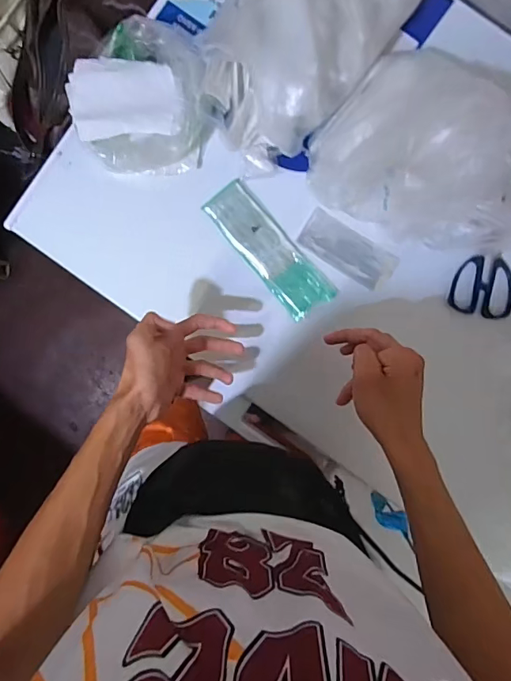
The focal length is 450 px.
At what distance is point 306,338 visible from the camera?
60.0 centimetres

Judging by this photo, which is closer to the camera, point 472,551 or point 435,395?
point 472,551

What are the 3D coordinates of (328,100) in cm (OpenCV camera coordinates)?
(8.6, -28.8, 52.4)

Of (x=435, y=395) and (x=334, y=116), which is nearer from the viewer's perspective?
(x=334, y=116)

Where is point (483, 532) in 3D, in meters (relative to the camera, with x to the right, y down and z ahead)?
(0.292, 0.245, 0.626)

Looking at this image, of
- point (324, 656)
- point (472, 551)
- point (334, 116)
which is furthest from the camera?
point (334, 116)

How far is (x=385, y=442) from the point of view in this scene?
1.498 ft

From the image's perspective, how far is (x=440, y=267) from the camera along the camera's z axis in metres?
0.60

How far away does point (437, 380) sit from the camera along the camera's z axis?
2.069 ft

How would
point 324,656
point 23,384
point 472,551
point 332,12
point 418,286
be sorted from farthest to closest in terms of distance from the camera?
1. point 23,384
2. point 418,286
3. point 332,12
4. point 472,551
5. point 324,656

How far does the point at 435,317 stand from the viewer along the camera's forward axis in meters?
0.60

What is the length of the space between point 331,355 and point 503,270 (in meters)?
0.24

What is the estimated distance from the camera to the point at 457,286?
1.960 ft

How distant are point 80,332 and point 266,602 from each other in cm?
130.7

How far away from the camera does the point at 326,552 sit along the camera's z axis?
1.383 ft

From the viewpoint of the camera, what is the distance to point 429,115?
1.495 feet

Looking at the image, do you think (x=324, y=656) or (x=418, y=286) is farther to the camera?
(x=418, y=286)

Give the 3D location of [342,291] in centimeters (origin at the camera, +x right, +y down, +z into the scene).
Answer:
(11.1, -6.6, 59.1)

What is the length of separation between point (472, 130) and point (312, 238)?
20.8 centimetres

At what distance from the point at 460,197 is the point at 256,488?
0.40 metres

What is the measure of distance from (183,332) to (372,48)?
400 mm

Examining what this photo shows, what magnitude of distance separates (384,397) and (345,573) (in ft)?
0.52

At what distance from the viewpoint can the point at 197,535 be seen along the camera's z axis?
1.371 feet
